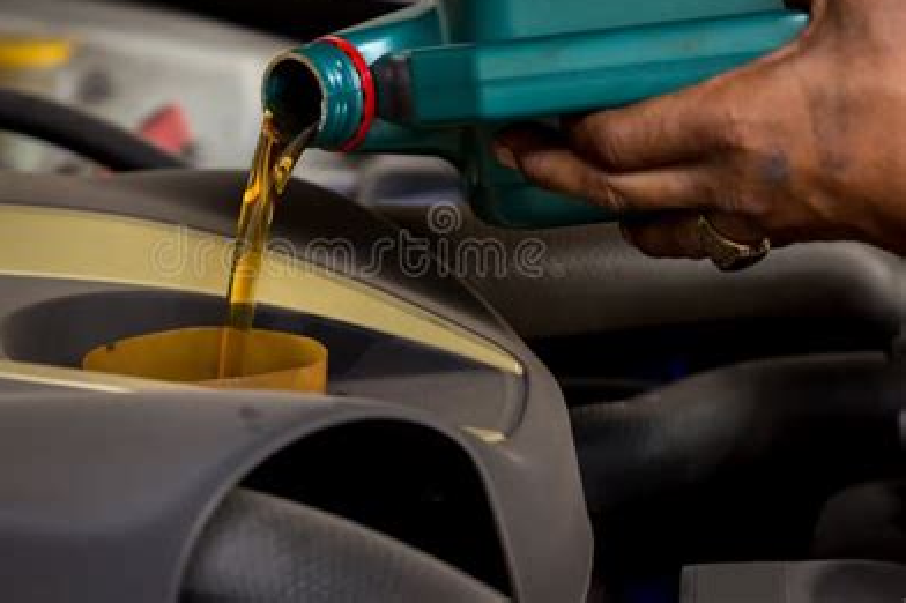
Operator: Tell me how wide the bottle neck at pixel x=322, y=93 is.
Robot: 38 mm
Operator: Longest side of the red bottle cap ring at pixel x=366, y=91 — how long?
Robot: 39 mm
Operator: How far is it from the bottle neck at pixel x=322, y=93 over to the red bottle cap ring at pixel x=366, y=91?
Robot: 16 mm
